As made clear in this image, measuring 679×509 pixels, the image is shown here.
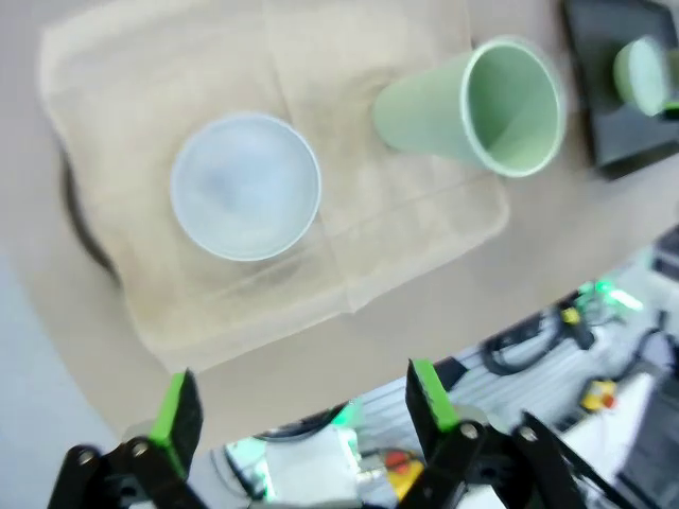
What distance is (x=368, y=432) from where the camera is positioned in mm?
651

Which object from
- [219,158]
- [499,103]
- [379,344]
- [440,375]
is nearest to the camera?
[499,103]

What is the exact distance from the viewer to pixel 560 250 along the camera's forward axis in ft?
1.535

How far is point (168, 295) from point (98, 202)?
10.8 centimetres

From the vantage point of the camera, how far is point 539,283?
472mm

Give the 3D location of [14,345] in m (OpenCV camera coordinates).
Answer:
(-0.356, 0.093, 0.321)

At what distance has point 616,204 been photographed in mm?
479

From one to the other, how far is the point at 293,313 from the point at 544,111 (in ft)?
0.943

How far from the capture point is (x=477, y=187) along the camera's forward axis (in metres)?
0.378

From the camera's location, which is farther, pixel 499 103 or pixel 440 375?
pixel 440 375

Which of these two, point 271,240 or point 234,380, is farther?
point 234,380

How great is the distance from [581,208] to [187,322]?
20.37 inches

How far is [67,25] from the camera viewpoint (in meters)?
0.247

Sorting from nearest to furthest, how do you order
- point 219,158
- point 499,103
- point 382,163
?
point 499,103 < point 219,158 < point 382,163

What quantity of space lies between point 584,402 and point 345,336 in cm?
83.0

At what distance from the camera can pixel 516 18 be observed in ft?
1.157

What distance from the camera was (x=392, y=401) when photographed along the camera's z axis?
0.646 m

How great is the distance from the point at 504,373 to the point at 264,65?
684 millimetres

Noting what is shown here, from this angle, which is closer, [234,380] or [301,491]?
[234,380]

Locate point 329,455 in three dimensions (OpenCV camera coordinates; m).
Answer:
(-0.003, 0.296, 0.541)

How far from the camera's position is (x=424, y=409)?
0.376 feet

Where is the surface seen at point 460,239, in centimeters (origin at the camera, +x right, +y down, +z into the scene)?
(13.6, -2.4, 39.0)

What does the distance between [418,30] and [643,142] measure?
0.446 meters
